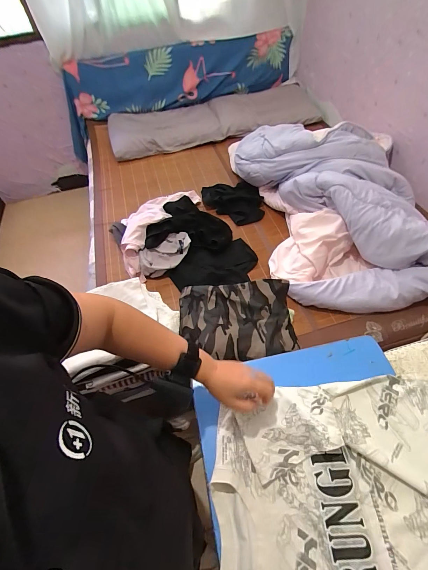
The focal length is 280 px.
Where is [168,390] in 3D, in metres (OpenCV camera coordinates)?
(-0.074, 0.170, 0.451)

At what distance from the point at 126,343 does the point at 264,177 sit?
1171 mm

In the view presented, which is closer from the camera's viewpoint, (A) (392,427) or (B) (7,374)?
(B) (7,374)

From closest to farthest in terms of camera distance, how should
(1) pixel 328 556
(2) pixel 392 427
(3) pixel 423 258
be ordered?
(1) pixel 328 556 → (2) pixel 392 427 → (3) pixel 423 258

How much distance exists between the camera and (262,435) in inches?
19.86

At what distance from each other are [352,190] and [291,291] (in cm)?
42.8

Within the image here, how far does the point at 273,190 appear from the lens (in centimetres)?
144.1

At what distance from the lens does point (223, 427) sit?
20.13 inches

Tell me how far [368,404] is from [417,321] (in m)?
0.636

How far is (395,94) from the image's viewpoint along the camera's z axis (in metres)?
1.322

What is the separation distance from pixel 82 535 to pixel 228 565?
364 mm

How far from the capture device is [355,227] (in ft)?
3.368

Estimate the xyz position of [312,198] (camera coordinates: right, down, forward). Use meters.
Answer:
(0.405, -0.355, 1.148)

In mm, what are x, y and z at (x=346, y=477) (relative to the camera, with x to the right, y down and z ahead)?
(217, 317, 461)

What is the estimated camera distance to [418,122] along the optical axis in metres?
1.272

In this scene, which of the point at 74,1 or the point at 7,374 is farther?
the point at 74,1

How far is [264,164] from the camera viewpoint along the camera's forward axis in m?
1.313

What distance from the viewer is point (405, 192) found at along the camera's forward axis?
3.993ft

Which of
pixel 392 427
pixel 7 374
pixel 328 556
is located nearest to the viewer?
pixel 7 374

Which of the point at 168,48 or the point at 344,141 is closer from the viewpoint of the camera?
the point at 344,141

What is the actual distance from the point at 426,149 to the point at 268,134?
73.5 centimetres

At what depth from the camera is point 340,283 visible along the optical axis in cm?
101.0

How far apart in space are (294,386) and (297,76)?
2.383 meters
